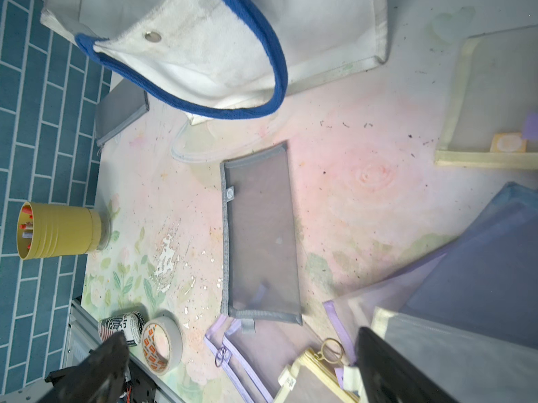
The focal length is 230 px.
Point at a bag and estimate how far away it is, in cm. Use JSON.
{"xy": [208, 51], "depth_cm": 20.6}
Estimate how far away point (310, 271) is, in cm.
30.3
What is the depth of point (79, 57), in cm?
62.0
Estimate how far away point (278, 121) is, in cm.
34.5
